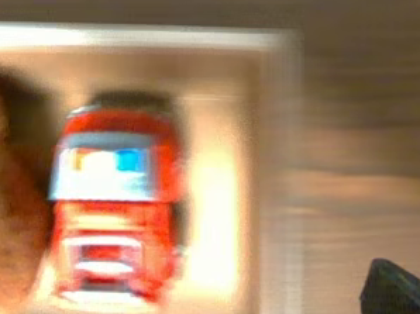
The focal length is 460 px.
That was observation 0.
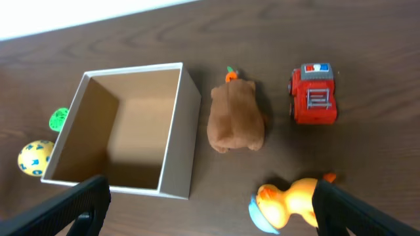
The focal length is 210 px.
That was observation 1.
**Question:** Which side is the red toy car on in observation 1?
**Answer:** Right

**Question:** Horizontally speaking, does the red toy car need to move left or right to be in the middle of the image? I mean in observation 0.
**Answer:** Right

